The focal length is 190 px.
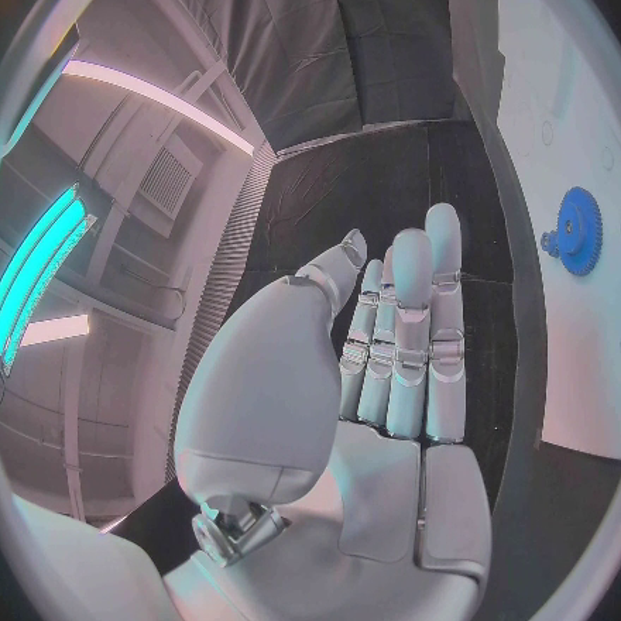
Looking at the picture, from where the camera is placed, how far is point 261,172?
1.349m

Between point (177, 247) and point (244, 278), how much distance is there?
3.336ft

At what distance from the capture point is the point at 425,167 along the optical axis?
2.362 feet

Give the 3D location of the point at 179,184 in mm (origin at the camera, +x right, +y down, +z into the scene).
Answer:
(-1251, -953, 1437)

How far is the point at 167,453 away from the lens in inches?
46.64

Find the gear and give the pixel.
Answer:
(580, 229)

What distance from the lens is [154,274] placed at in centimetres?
141.7

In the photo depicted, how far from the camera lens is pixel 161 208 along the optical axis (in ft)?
4.416

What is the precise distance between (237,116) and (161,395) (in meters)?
2.470

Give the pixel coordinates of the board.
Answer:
(570, 83)

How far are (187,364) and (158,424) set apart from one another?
0.575m

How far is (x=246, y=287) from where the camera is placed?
3.528ft

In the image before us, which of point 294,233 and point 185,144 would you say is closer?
point 294,233

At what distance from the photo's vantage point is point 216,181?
1665 millimetres

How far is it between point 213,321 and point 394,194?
118.6 cm

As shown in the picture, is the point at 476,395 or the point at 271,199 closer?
the point at 476,395

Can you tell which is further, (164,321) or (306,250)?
(164,321)

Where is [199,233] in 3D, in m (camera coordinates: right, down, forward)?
(-1.005, -0.552, 1.522)

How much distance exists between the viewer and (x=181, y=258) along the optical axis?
149.2cm
